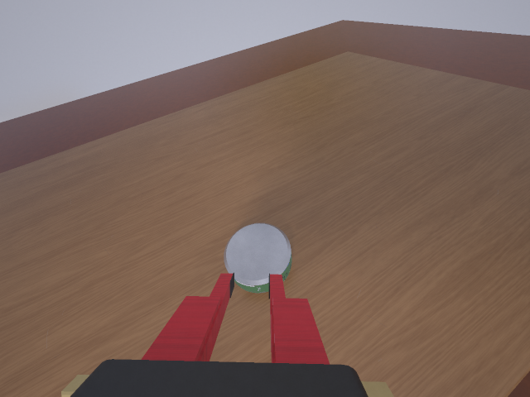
How far is pixel (104, 218) laterally from where the fingertips are?
Answer:
Left 286 millimetres.
Would moving the gripper 240 millimetres in its pointing direction leave it still before the can?
Answer:
No.
how far do the fingers have to go forward to get to pixel (23, 326)
Answer:
108 millimetres.
lateral/vertical alignment correction for pixel (319, 318)
Answer:
Right 69 millimetres, down 81 millimetres.
What move in the plane perpendicular to the gripper's axis makes the tool tip face pixel (23, 326) head-on?
Answer:
Left 302 millimetres, down 116 millimetres.
what depth is pixel (104, 218) at
Answer:
376 millimetres.
How far in front of the tool tip does pixel (319, 318) sit along the gripper's axis, ignoring sideways offset?
Answer:
77 millimetres.
